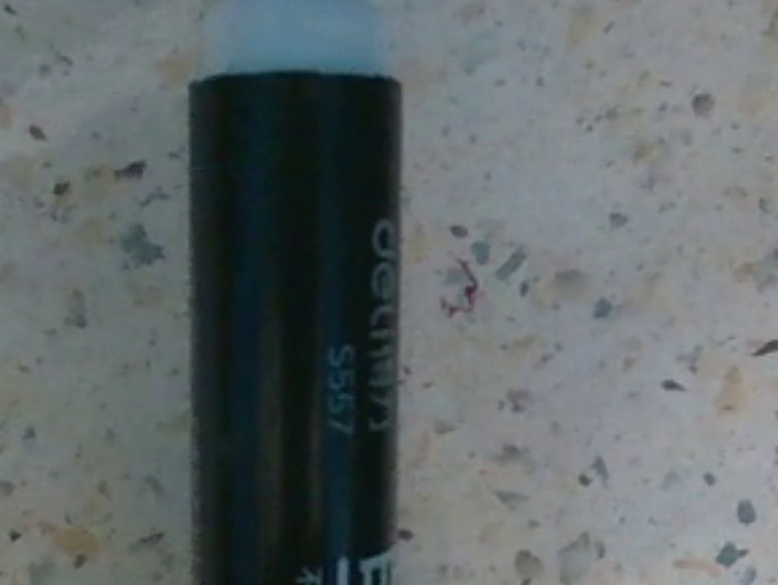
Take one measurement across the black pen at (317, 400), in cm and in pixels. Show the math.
Real span: about 1.4 cm
Edges: (195, 400), (394, 400)
Apparent span = 394 - 195 = 199 px
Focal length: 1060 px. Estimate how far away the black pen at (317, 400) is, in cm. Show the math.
Depth = focal length * real span / apparent span = 1060 * 1.4 / 199 = 7.5 cm
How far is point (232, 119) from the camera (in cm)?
7.0
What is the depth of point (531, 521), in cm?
10.5
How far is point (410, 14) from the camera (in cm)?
9.5
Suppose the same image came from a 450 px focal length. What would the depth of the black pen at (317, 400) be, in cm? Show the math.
Depth = focal length * real span / apparent span = 450 * 1.4 / 199 = 3.2 cm
